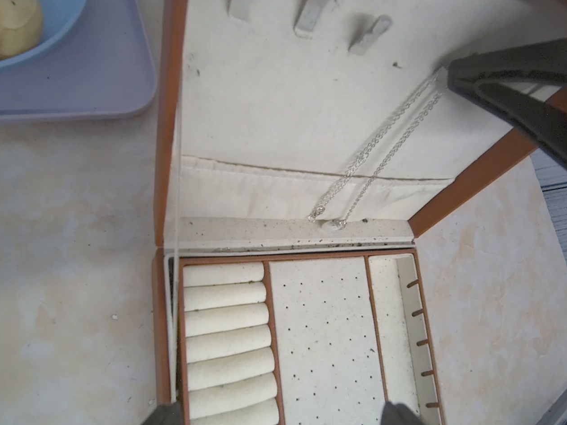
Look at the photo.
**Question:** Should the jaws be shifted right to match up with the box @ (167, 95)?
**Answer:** No

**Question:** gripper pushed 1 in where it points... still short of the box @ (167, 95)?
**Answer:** Yes

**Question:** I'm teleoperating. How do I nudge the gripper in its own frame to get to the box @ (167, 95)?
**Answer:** 1.6 in left / 3.2 in up / 2.5 in forward

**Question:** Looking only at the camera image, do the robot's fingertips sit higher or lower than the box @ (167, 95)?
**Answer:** Lower

